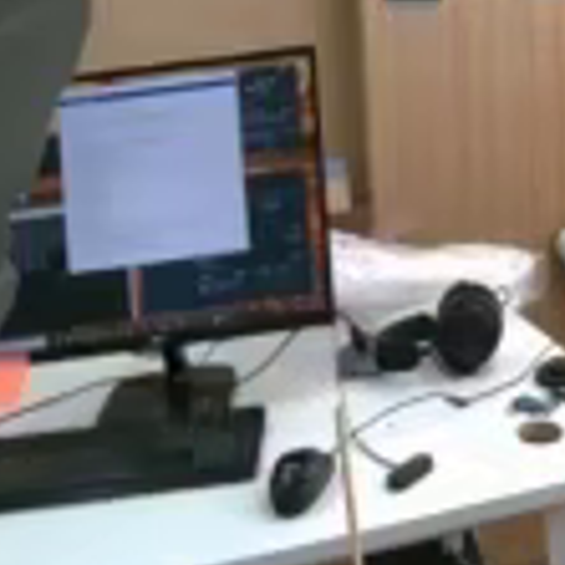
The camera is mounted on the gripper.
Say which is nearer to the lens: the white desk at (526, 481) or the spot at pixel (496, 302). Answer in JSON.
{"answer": "white desk at (526, 481)"}
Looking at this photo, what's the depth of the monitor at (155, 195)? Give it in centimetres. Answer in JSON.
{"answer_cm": 106.9}
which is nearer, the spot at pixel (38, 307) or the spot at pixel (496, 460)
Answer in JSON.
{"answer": "spot at pixel (496, 460)"}
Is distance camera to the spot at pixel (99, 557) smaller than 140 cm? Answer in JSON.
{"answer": true}
